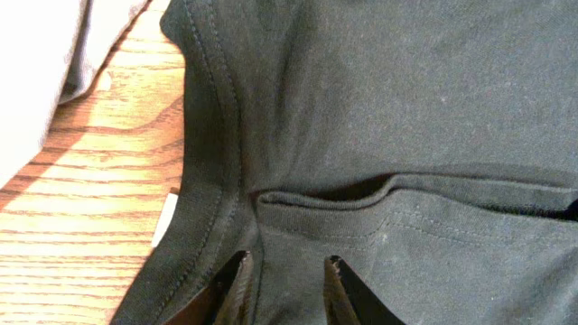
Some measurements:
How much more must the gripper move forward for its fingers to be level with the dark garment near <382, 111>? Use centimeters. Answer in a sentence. Along the tool axis, the dark garment near <382, 111> sits beyond the tool tip by 5.0 centimeters.
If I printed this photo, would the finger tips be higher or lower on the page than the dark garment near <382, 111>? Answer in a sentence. The finger tips are lower in the photo.
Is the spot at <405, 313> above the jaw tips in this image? No.
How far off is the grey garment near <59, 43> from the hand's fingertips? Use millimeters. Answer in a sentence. From the fingertips, the distance to the grey garment near <59, 43> comes to 103 millimeters.
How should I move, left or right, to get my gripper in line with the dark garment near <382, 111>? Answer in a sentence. The dark garment near <382, 111> is positioned to the gripper's right.
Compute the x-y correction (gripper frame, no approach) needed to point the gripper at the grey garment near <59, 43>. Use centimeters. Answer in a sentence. The sideways and vertical offset from the gripper's axis to the grey garment near <59, 43> is 7.3 centimeters left and 6.6 centimeters up.
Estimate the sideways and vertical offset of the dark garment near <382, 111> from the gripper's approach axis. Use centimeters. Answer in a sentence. To center the dark garment near <382, 111> on the tool axis, the gripper moves 4.0 centimeters right and 3.7 centimeters up.
